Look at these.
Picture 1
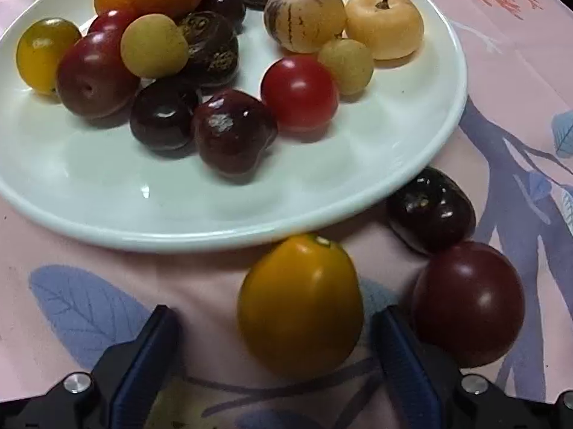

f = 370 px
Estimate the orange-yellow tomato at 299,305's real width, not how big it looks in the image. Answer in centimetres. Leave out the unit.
3.8
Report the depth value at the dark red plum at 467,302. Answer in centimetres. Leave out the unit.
9.5
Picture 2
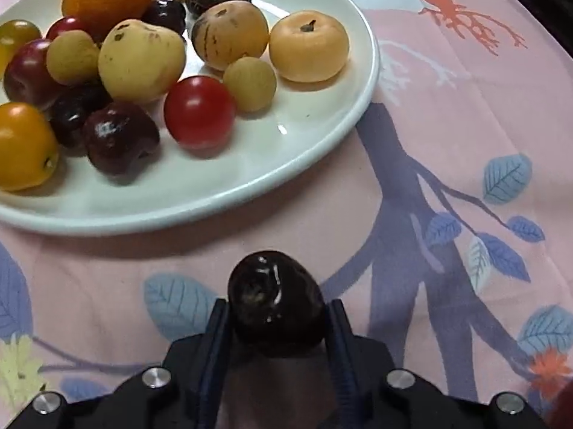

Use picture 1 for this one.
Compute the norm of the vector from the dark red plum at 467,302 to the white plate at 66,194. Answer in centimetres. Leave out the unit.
14.5
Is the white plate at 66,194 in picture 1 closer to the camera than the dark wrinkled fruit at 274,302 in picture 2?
no
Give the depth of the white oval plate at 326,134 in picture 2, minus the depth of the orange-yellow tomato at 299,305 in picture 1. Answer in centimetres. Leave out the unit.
4.8
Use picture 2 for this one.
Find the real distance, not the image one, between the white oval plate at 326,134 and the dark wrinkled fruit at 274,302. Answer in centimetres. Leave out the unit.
6.9
